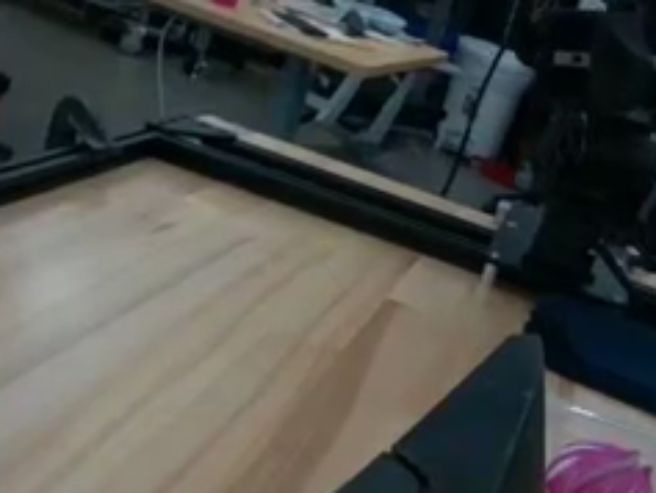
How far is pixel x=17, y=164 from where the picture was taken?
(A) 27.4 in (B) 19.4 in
(A) 27.4 in
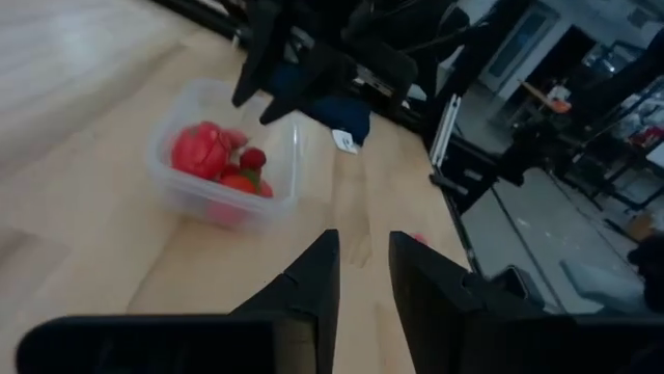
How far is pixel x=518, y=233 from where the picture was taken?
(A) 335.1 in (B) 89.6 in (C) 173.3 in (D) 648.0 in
(B) 89.6 in
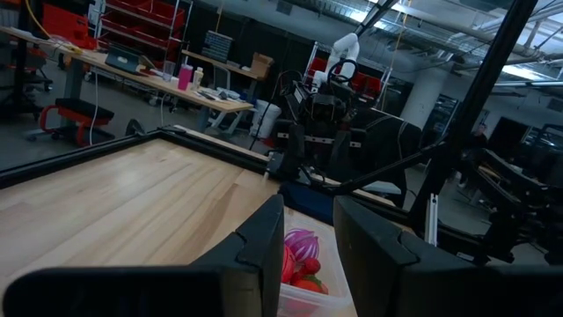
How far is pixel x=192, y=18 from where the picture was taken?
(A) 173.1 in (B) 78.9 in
(A) 173.1 in
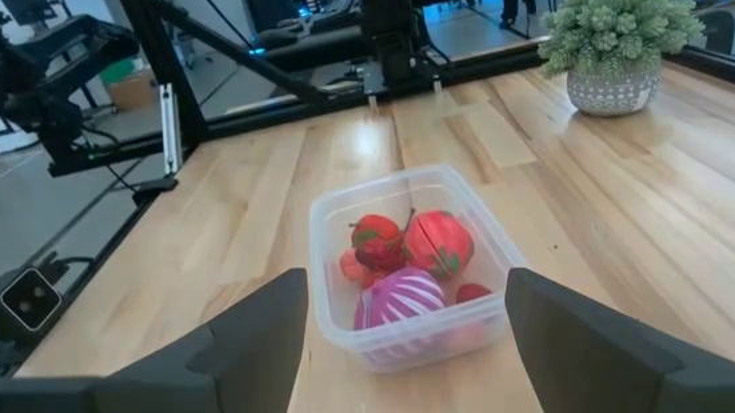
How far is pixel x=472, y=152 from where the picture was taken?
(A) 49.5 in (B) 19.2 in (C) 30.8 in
(B) 19.2 in
